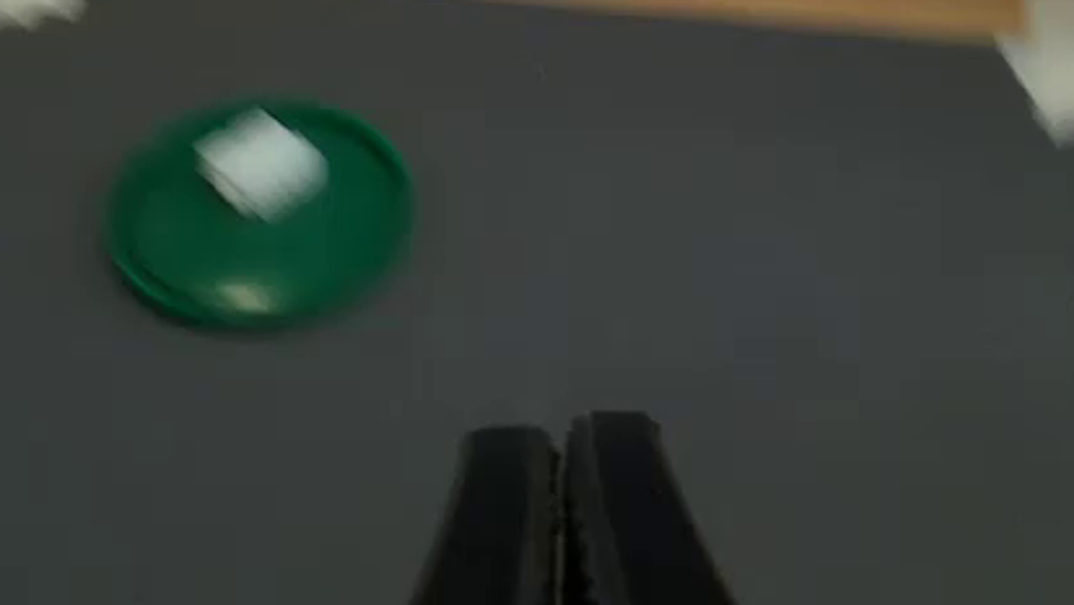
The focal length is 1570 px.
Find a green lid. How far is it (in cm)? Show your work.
Pixel: (206, 263)
Opposite edges: (107, 216), (411, 216)
Size in the image = 411 - 107 = 304 px
Actual size: about 8.8 cm
Depth = focal length * actual size / size in the image = 1570 * 8.8 / 304 = 45.4 cm
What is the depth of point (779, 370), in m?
0.429
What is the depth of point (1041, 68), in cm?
51.6
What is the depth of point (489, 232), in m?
0.463
